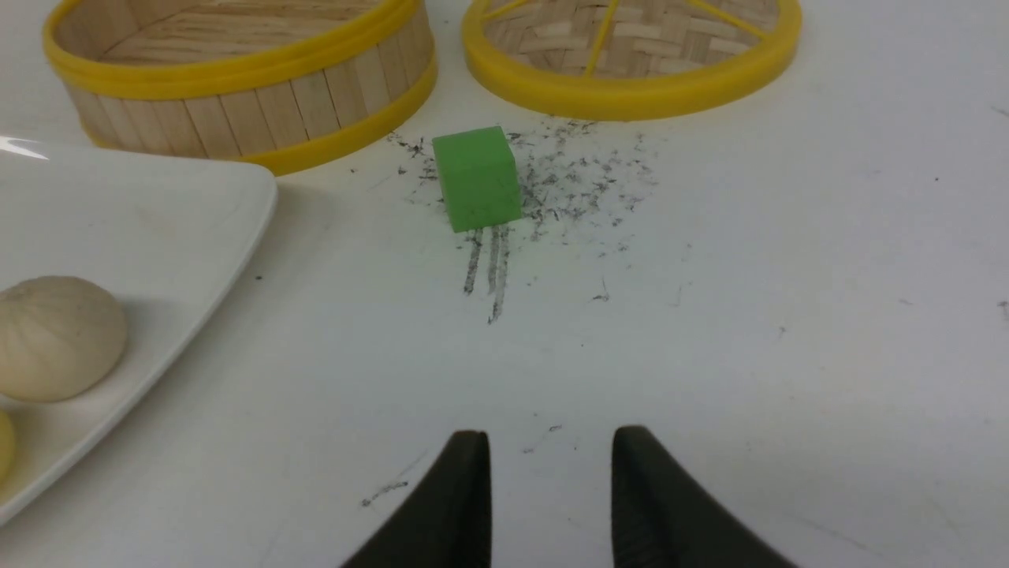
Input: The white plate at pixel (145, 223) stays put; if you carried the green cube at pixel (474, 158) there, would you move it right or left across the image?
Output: Left.
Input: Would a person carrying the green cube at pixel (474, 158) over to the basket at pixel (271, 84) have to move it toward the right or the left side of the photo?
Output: Left.
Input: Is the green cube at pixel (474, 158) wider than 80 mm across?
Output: No.
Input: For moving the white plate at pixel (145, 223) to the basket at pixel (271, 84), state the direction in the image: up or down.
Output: Up.
